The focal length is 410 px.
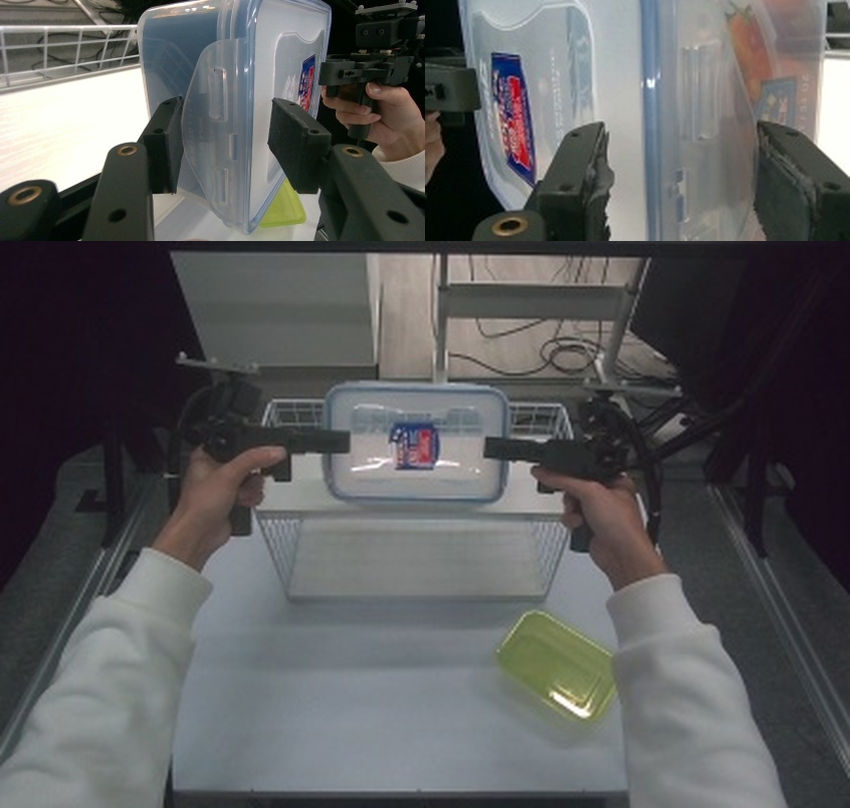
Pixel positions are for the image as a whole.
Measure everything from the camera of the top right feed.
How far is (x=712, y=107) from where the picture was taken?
3.48 inches

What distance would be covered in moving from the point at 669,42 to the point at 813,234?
44 millimetres

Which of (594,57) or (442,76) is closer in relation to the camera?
(594,57)

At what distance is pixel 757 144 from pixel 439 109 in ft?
0.628

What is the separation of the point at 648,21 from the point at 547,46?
0.091 metres

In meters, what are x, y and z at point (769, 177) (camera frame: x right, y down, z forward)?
(0.030, 0.013, 0.092)

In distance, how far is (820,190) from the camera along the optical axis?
70mm

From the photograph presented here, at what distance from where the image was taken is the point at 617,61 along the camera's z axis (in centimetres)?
9.6

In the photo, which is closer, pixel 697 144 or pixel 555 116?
pixel 697 144

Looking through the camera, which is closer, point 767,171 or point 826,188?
point 826,188

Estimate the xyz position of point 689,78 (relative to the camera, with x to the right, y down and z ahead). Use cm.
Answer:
(1.1, -0.8, 8.4)

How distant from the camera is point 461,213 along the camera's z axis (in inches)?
46.90

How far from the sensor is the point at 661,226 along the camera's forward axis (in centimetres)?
8.9

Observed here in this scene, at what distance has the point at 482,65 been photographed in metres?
0.250

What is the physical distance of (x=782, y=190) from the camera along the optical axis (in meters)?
0.085

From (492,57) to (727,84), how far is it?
0.175 metres

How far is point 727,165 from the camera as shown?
0.312 ft
